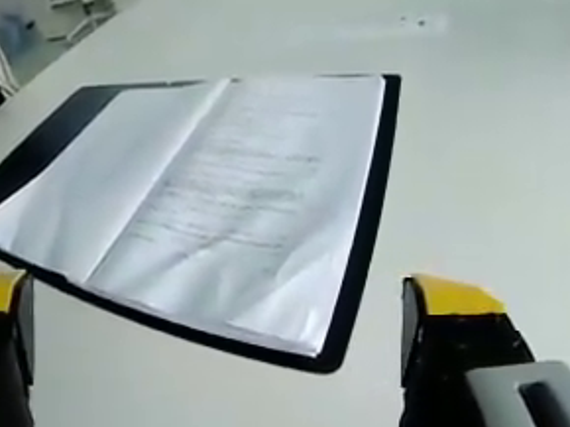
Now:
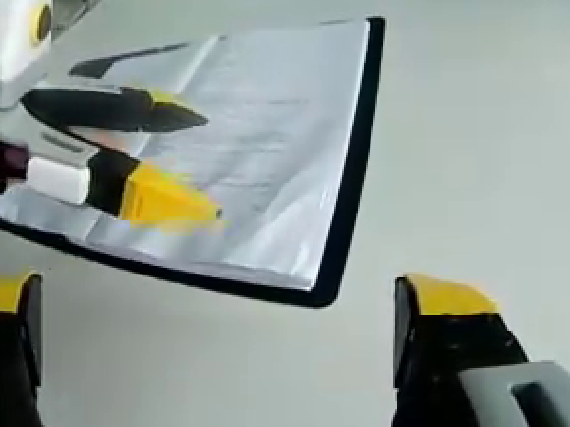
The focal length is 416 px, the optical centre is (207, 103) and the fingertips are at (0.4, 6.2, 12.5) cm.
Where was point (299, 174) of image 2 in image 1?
[310, 238]
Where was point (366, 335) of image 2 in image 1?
[370, 404]
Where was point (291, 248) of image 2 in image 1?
[300, 315]
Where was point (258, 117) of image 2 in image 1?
[270, 172]
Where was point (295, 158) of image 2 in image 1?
[307, 221]
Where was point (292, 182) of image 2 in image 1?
[303, 247]
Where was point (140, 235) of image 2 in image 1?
[144, 284]
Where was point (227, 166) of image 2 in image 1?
[237, 221]
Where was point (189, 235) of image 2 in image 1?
[196, 291]
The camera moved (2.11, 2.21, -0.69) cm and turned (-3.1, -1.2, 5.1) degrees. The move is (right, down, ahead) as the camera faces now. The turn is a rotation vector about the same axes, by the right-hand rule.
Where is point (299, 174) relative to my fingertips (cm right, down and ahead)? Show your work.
Same point in image 1: (310, 238)
Lens distortion: too large to triangulate
Estimated depth ≈ 27.5 cm
Right of the camera ≈ 6.2 cm
Down from the camera ≈ 4.8 cm
Offset = (right, down, depth) − fingertips = (6.2, 4.8, 27.5) − (0.4, 6.2, 12.5) = (5.8, -1.4, 15.0) cm
Between the fingers? no
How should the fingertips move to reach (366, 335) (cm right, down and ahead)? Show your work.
Same point in image 1: (370, 404)
Lens distortion: too large to triangulate
Estimated depth ≈ 18.0 cm
Right of the camera ≈ 8.2 cm
Down from the camera ≈ 12.0 cm
Offset = (right, down, depth) − fingertips = (8.2, 12.0, 18.0) − (0.4, 6.2, 12.5) = (7.8, 5.8, 5.5) cm
Between the fingers? no
